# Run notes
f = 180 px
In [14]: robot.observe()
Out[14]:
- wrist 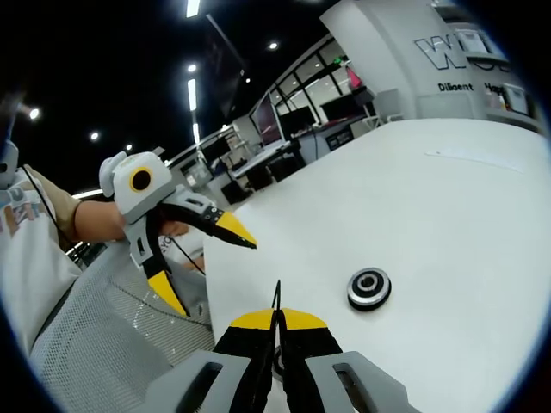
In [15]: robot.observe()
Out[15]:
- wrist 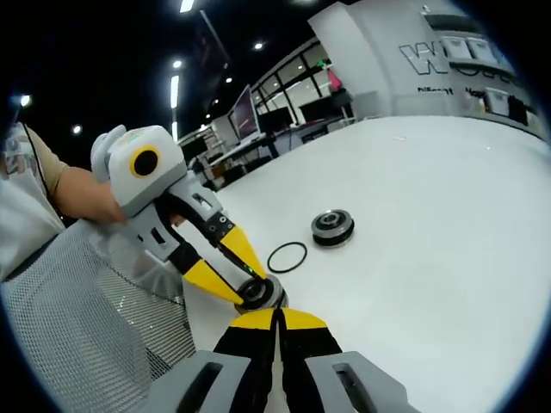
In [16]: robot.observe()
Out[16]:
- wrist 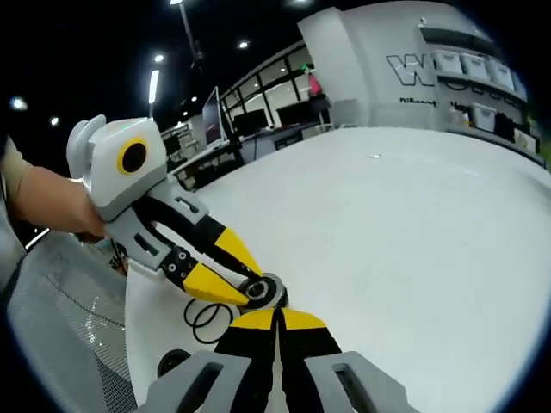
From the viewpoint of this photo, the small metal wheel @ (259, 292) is 13.1 centimeters away.
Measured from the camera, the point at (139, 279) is 22.4 centimeters away.
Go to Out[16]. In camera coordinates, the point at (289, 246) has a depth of 20.0 centimeters.
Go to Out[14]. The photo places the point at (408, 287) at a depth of 13.3 centimeters.
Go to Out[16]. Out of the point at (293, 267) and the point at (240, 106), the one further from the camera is the point at (240, 106).
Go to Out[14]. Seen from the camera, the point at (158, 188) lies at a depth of 17.1 centimeters.
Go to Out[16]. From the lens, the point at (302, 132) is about 209.5 centimeters away.
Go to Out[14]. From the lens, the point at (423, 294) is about 11.7 centimeters away.
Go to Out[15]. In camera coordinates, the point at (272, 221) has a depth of 26.4 centimeters.
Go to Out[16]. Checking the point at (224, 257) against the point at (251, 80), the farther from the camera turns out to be the point at (251, 80).
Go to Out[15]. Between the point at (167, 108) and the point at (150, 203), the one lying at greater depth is the point at (167, 108).
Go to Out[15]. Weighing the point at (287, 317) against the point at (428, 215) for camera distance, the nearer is the point at (287, 317).
